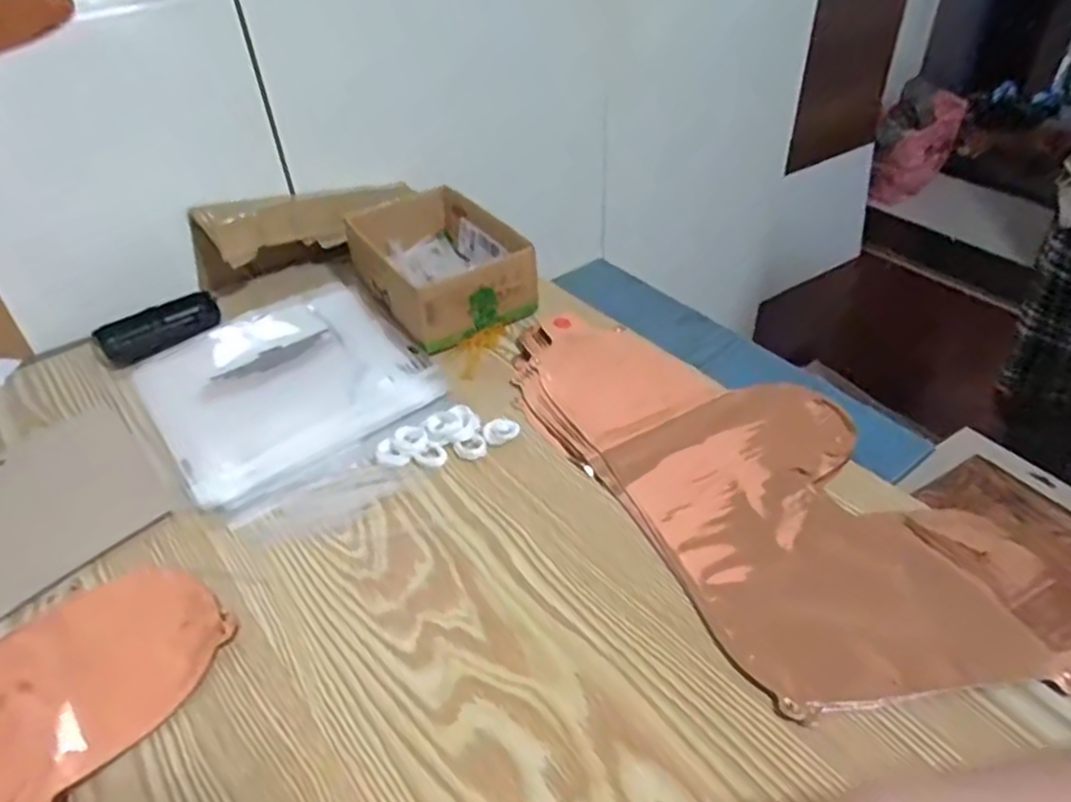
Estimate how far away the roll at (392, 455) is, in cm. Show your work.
Endpoints: (374, 457), (410, 457)
Actual span ≈ 2.8 cm
Span in the image = 410 - 374 = 36 px
Focal length ≈ 710 px
Distance from the camera = focal length × actual span / span in the image = 710 × 2.8 / 36 = 55.2 cm
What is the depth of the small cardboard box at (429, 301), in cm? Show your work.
Endpoints: (373, 295), (522, 235)
Actual span ≈ 16.1 cm
Span in the image = √((522 - 373)² + (295 - 235)²) = 161 px
Distance from the camera = focal length × actual span / span in the image = 710 × 16.1 / 161 = 71.0 cm
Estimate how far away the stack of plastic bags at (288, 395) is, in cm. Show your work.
Endpoints: (168, 448), (400, 333)
Actual span ≈ 22.9 cm
Span in the image = √((400 - 168)² + (448 - 333)²) = 259 px
Distance from the camera = focal length × actual span / span in the image = 710 × 22.9 / 259 = 62.8 cm
